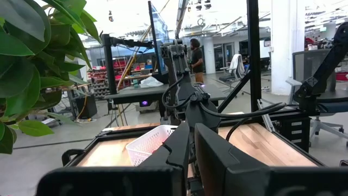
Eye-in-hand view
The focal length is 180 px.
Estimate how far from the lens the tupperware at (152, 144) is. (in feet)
2.0 ft
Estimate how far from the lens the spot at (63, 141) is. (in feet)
9.5 ft
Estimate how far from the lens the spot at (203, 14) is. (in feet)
15.6 ft
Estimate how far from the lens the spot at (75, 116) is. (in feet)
11.9 ft
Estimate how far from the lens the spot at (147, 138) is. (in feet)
2.0 ft
